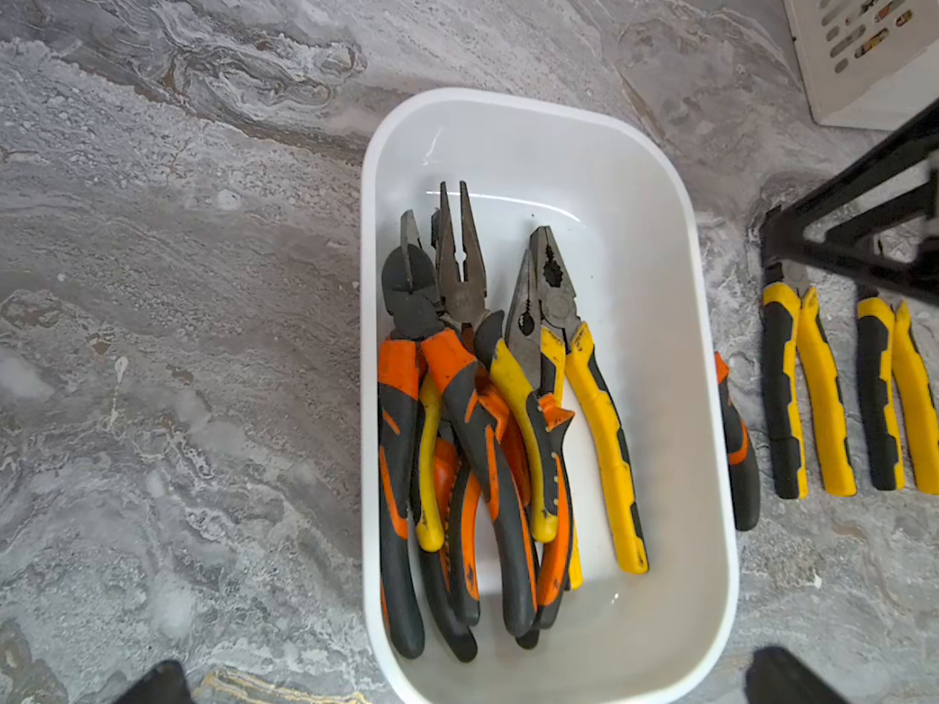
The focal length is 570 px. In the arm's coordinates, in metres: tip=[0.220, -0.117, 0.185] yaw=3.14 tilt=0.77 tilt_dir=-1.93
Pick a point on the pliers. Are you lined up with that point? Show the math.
Pliers: at (566, 332)
Spot straight below the gripper: (368, 588)
Error right in the picture ≈ 0.105 m
Error up in the picture ≈ 0.107 m
Picture right, in the arm's axes = (cos(yaw), sin(yaw)) = (cos(3.14), sin(3.14)) = (-1.000, 0.002)
Picture up, in the arm's axes = (-sin(yaw), cos(yaw)) = (-0.002, -1.000)
Move = error right · picture right + error up · picture up = 0.105 · (-1.000, 0.002) + 0.107 · (-0.002, -1.000) = (-0.105, -0.107) m
New position = tip + move = (0.220, -0.117) + (-0.105, -0.107) = (0.115, -0.224) m
Length of the move = √((-0.105)² + (-0.107)²) = 0.150 m
Lined up (within 0.02 m)? 0.150 ≥ 0.02, so no
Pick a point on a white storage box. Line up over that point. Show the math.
White storage box: at (555, 166)
Spot straight below the gripper: (368, 588)
Error right in the picture ≈ 0.093 m
Error up in the picture ≈ 0.184 m
Picture right, in the arm's axes = (cos(yaw), sin(yaw)) = (cos(3.14), sin(3.14)) = (-1.000, 0.002)
Picture up, in the arm's axes = (-sin(yaw), cos(yaw)) = (-0.002, -1.000)
Move = error right · picture right + error up · picture up = 0.093 · (-1.000, 0.002) + 0.184 · (-0.002, -1.000) = (-0.093, -0.184) m
New position = tip + move = (0.220, -0.117) + (-0.093, -0.184) = (0.127, -0.301) m
Length of the move = √((-0.093)² + (-0.184)²) = 0.206 m
Lined up before the move (within 0.02 m)? 0.206 ≥ 0.02, so no
